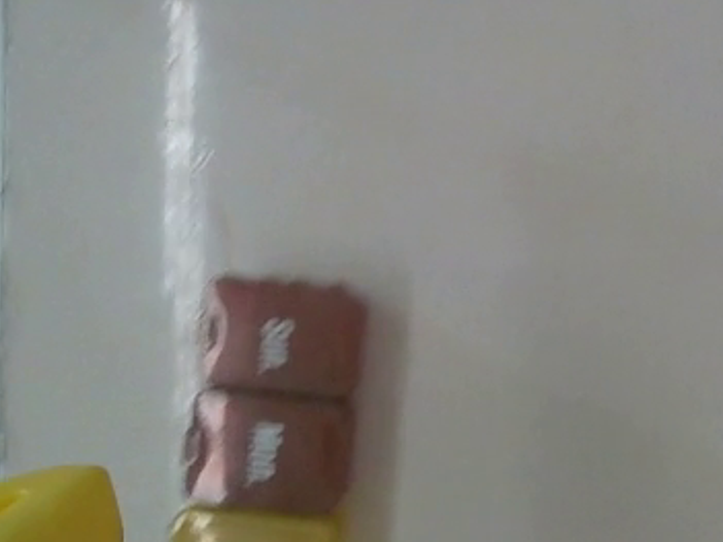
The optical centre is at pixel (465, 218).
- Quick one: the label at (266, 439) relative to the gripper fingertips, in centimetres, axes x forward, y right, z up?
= [10.5, -5.0, -2.1]
